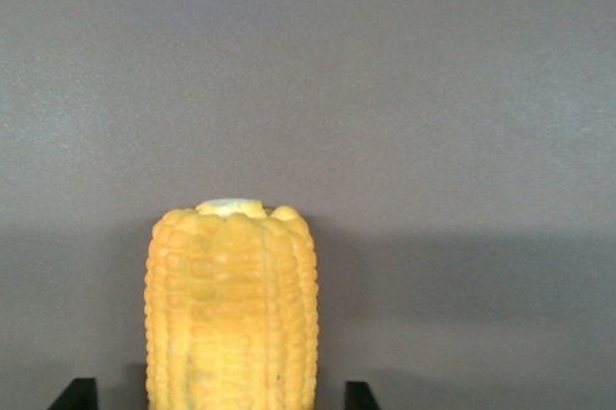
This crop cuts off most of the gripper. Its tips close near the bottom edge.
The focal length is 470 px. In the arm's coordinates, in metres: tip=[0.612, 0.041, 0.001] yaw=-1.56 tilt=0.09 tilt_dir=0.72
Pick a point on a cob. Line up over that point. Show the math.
Cob: at (230, 345)
Spot straight below the gripper: (225, 396)
Gap right in the image ≈ 0.006 m
Gap up in the image ≈ 0.031 m
Image right, in the arm's axes = (cos(yaw), sin(yaw)) = (cos(-1.56), sin(-1.56)) = (0.011, -1.000)
Image up, in the arm's axes = (-sin(yaw), cos(yaw)) = (1.000, 0.011)
Move = gap right × image right + gap up × image up = 0.006 × (0.011, -1.000) + 0.031 × (1.000, 0.011) = (0.031, -0.006) m
New position = tip + move = (0.612, 0.041) + (0.031, -0.006) = (0.643, 0.035) m
Length of the move = √(0.031² + (-0.006)²) = 0.032 m
Already lined up (within 0.02 m)? 0.032 ≥ 0.02, so no
